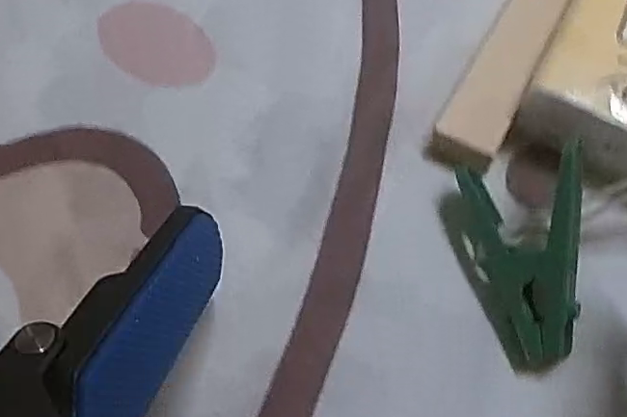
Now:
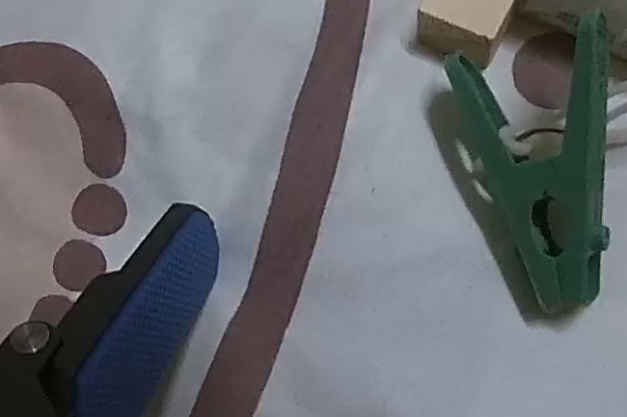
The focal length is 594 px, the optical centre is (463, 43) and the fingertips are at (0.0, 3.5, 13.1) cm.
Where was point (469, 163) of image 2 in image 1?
[472, 252]
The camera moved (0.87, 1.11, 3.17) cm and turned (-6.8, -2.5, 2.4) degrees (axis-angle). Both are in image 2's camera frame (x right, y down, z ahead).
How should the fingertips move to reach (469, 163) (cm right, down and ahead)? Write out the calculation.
Same point in image 1: (472, 252)
Lens distortion: small
Without the rotation = (472, 252) rotated by (6.8, 2.5, -2.4) degrees = (504, 175)
Parallax in x = 504 - 469 = 35 px
Pixels from centre = 504 - 463 = 41 px
Depth = (focal length * move right - pixels from centre * move ahead) / parallax = (594 * 0.87 - 41 * 3.17) / 35 = (516.78 - 129.97) / 35 = 386.81 / 35 = 11.1 cm
Right of the camera = (x - centre x) * depth / focal length = (469 - 463) * 11.1 / 594 = 0.1 cm
Down from the camera = (y - centre y) * depth / focal length = (163 - 43) * 11.1 / 594 = 2.2 cm
Offset = (right, down, depth) - fingertips = (0.1, 2.2, 11.1) - (0.0, 3.5, 13.1) = (0.1, -1.3, -2.0) cm
Would closing now pinch that exact spot? maybe
